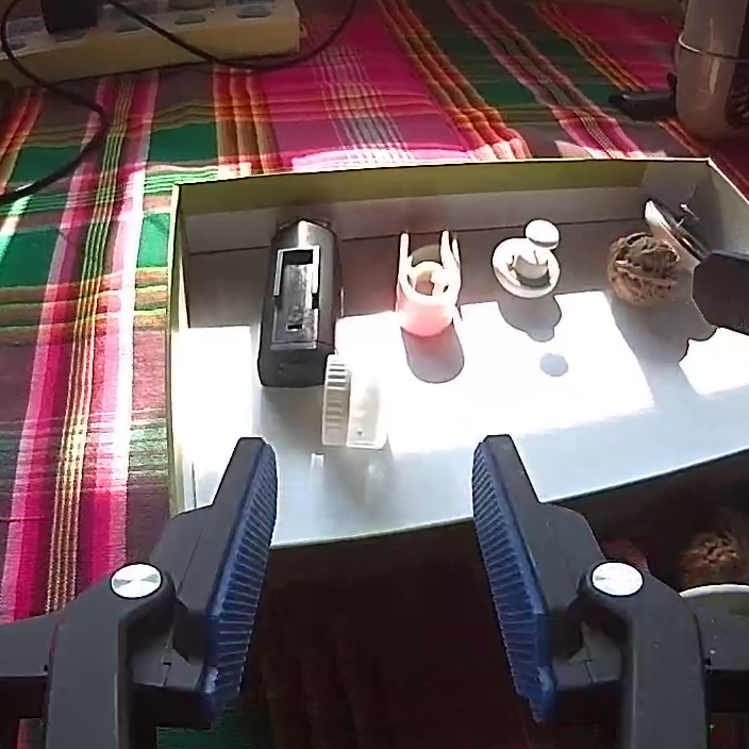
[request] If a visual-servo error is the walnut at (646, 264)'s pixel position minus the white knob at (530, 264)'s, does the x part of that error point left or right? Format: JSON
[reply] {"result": "right"}
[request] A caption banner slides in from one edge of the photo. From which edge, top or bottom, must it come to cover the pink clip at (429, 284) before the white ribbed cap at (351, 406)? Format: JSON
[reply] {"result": "top"}
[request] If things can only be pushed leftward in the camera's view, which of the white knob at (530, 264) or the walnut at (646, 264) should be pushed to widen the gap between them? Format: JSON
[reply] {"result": "the white knob"}
